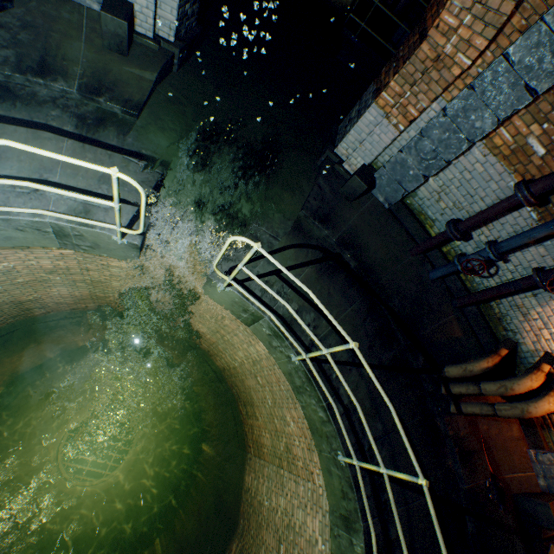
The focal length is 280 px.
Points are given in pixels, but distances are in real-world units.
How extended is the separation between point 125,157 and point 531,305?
6607mm

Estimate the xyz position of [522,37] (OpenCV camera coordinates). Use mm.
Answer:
(2798, -2729, 3158)

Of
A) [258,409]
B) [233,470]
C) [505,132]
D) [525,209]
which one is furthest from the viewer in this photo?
[233,470]

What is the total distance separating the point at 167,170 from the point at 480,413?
238 inches

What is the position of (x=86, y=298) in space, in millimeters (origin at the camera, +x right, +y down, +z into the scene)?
(-4477, 500, 6527)

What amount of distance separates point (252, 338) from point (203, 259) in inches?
77.8

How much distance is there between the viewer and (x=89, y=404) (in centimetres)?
1148

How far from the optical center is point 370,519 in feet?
10.7

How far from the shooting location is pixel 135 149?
3.99 metres

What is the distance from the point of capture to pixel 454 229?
14.8 feet

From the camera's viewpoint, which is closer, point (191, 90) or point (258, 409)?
point (191, 90)

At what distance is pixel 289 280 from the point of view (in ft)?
14.1

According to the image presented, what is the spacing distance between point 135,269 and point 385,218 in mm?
4805

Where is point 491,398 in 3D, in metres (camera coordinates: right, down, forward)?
(3.75, 2.13, 4.85)

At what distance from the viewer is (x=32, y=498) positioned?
9797 millimetres

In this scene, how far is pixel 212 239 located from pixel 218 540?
8224mm

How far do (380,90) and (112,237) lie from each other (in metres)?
4.64

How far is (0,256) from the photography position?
13.7 feet

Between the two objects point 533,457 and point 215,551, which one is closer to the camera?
point 533,457

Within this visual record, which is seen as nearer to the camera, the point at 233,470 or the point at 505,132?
the point at 505,132

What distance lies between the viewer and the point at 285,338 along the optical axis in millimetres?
3914

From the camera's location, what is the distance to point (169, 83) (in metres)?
4.71

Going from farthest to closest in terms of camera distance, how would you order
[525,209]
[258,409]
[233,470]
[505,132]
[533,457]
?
[233,470], [258,409], [533,457], [525,209], [505,132]
